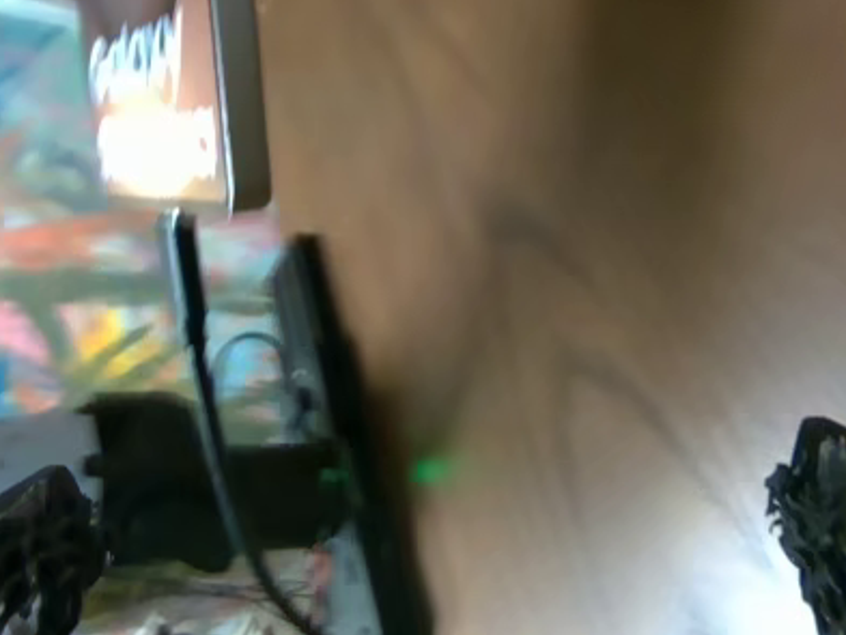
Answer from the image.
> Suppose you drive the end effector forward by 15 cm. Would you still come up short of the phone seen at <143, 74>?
No
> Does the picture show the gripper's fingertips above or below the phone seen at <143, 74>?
Below
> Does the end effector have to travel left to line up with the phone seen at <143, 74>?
Yes
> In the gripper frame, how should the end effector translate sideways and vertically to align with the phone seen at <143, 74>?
Left by 5.4 cm, then up by 4.5 cm
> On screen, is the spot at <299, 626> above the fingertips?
No
